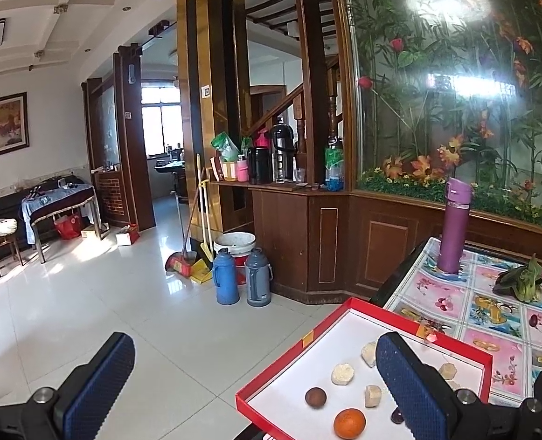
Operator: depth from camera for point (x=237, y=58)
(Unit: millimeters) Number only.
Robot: 2045
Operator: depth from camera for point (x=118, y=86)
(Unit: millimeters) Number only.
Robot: 2967
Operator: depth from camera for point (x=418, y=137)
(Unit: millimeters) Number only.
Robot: 1340
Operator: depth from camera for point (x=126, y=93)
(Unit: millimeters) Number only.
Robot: 2997
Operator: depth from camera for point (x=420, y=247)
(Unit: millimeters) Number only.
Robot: 717
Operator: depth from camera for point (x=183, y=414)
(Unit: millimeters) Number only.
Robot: 968
